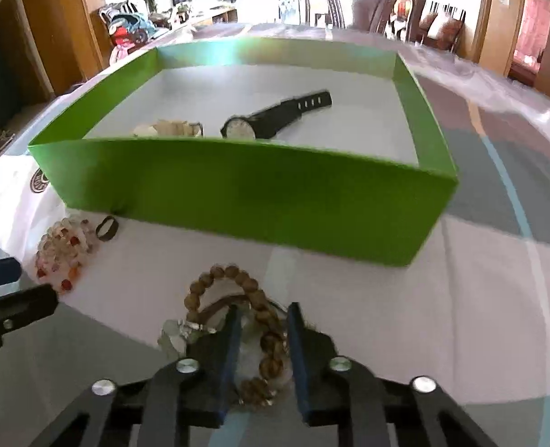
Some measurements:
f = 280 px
the surface at (92, 114) vs the surface at (74, 303) nearer camera = The surface at (74, 303).
the surface at (403, 253) distance from lens = 15 cm.
range to the surface at (106, 271) = 16 cm.
the surface at (337, 124) camera distance = 25 cm.
farthest of the surface at (472, 171) and the surface at (255, 28) = The surface at (255, 28).
straight-line distance the surface at (403, 253) to the surface at (337, 124) = 15 cm.
